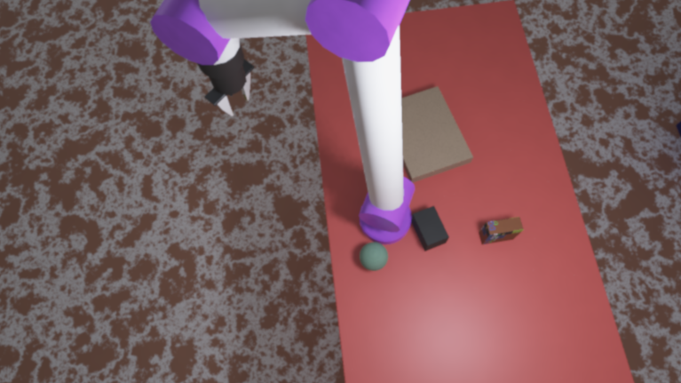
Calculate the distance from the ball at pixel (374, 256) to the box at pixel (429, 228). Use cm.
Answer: approx 14.6 centimetres
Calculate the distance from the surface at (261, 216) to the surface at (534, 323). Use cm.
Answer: approx 138.9 centimetres
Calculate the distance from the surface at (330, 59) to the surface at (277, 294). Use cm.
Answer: approx 110.3 centimetres
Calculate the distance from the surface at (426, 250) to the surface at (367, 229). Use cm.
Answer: approx 15.0 centimetres
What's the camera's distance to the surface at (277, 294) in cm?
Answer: Roughly 209.5 centimetres from the viewpoint.
